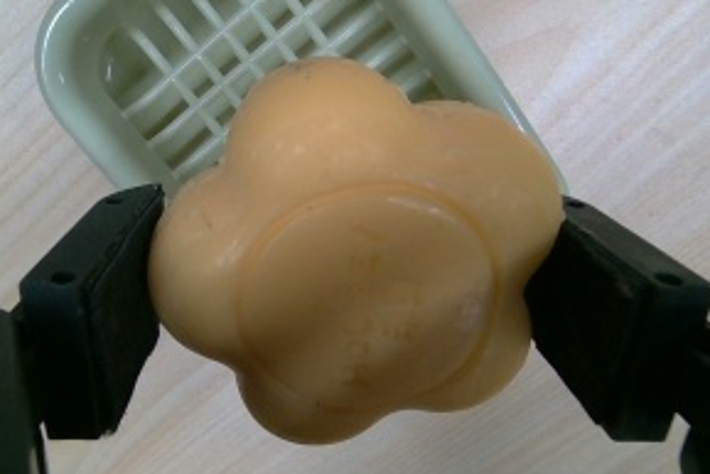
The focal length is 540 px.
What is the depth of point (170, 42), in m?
0.138
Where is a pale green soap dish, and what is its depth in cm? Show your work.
Position in the image: (202, 6)
Opposite edges: (40, 73), (460, 23)
Size in the image = sqrt((460 - 40)**2 + (73 - 23)**2) = 423 px
Actual size ~ 9.9 cm
Distance from the camera = focal length * actual size / size in the image = 540 * 9.9 / 423 = 12.6 cm
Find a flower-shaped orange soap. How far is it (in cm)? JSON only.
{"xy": [350, 246], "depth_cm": 7.4}
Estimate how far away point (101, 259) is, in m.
0.075
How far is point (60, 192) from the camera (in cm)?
16.3
